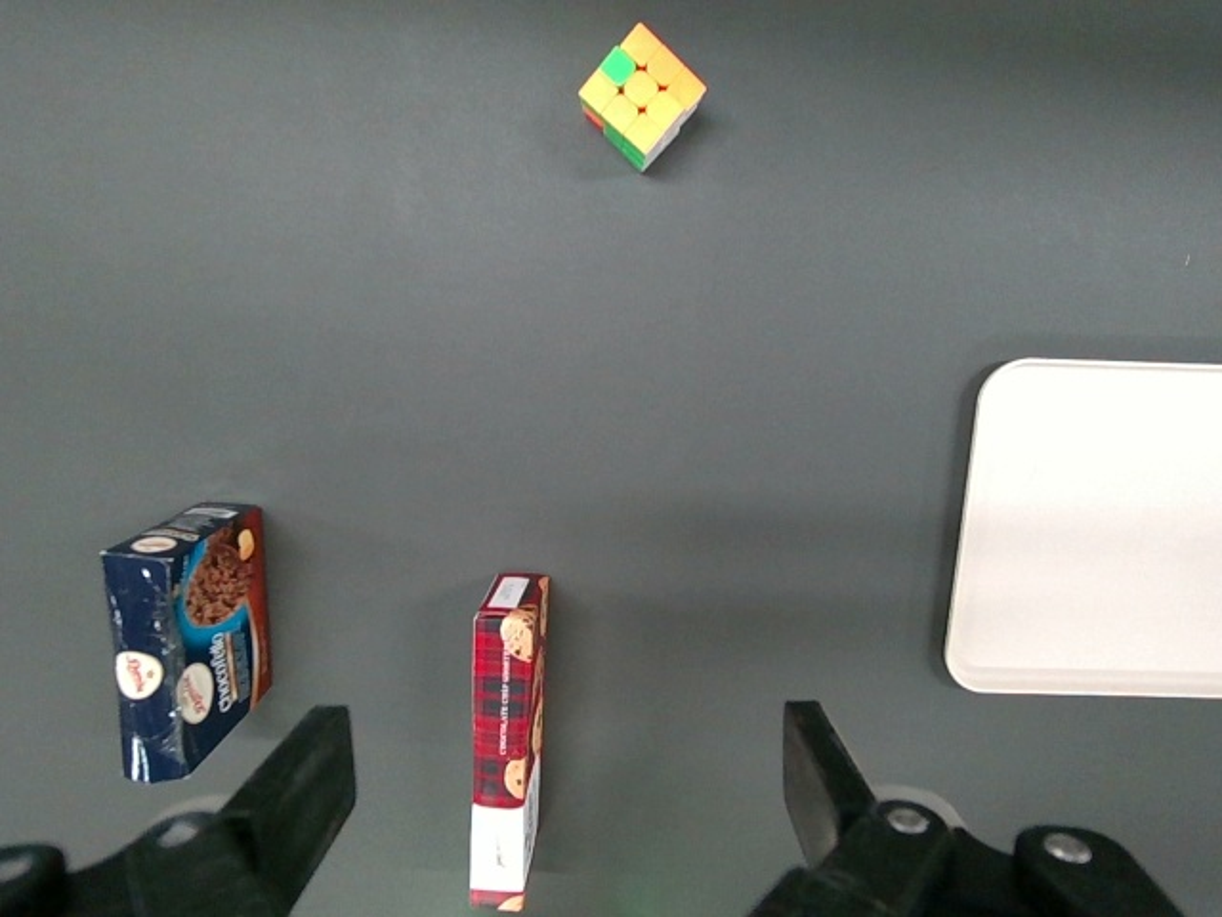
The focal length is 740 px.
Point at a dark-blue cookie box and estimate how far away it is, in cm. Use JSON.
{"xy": [188, 640], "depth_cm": 48.9}
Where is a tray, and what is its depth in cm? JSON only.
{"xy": [1098, 526], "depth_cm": 57.1}
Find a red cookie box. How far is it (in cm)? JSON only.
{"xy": [508, 736], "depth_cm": 50.9}
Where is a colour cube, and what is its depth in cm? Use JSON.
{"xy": [642, 92], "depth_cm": 45.8}
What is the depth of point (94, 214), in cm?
52.1
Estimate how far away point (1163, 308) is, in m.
0.54
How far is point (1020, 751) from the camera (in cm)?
61.4
